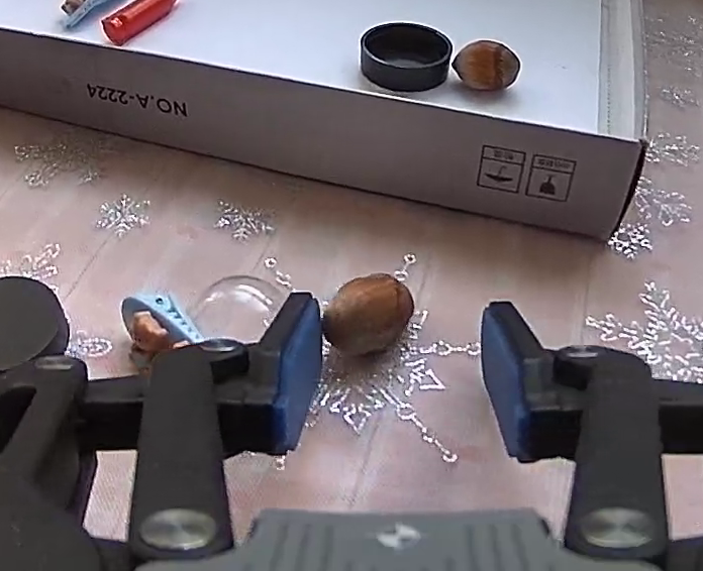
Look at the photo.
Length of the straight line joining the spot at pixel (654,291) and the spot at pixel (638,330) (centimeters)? 1.7
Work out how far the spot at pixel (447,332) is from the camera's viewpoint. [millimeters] 188
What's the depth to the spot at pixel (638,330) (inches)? 7.5
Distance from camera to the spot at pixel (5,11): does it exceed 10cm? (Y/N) Y.
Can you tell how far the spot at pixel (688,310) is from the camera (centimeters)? 19.5
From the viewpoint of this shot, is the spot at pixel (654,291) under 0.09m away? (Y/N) N.
